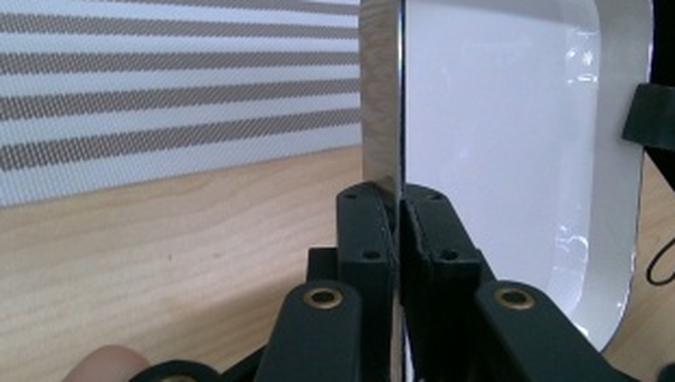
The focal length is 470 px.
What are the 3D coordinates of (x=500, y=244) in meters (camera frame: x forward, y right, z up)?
(0.168, 0.059, -0.019)

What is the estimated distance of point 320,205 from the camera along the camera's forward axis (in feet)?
0.816

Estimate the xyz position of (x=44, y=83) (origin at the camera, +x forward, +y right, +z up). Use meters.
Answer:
(0.204, -0.125, 0.046)

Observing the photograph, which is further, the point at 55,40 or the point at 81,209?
the point at 55,40

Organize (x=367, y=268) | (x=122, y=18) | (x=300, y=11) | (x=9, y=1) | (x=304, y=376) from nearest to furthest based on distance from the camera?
(x=304, y=376) → (x=367, y=268) → (x=9, y=1) → (x=122, y=18) → (x=300, y=11)

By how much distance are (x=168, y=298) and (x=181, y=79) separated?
11.5cm

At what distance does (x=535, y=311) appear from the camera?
0.063 metres

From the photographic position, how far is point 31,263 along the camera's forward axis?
0.168 m

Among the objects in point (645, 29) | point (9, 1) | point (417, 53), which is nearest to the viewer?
point (417, 53)

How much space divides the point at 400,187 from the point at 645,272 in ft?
1.304

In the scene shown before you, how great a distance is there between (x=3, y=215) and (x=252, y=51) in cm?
15.9

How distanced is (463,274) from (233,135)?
188mm

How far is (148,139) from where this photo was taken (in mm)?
216

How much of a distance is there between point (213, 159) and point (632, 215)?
0.185 metres

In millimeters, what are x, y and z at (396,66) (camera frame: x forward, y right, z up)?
(96, 12, 25)

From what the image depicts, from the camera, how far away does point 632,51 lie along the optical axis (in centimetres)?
18.4

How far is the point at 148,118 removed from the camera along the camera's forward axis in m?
0.222

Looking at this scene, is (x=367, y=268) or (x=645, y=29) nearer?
(x=367, y=268)

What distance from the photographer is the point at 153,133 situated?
21.9 cm

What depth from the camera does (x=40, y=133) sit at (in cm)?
19.2

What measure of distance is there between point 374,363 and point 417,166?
3.25 inches

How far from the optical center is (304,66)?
0.976ft

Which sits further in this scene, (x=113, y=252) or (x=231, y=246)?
(x=231, y=246)
